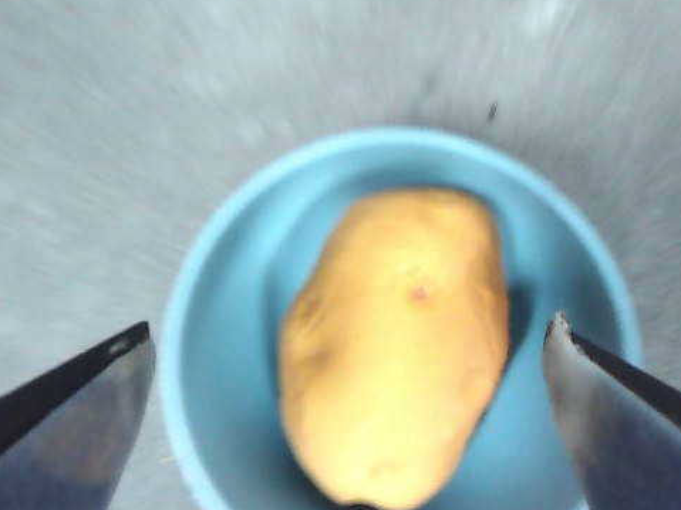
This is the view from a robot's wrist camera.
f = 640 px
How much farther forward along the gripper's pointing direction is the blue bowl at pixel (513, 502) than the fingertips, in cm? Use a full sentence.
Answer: For the fingertips to be even with the blue bowl at pixel (513, 502), the arm must advance 2.4 cm.
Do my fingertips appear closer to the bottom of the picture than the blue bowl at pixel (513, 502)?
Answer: No.
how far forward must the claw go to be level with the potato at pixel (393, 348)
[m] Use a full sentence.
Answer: The approach depth from the fingertips to the potato at pixel (393, 348) is about 0.027 m.
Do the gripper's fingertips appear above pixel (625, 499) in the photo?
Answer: Yes.
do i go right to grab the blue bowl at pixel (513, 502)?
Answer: yes
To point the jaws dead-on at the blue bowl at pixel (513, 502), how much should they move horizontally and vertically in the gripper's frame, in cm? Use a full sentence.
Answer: The alignment correction needed for the blue bowl at pixel (513, 502) in gripper coordinates is 4.6 cm right and 6.8 cm down.
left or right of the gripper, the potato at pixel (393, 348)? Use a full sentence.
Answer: Measured against the claw, the potato at pixel (393, 348) lies right.
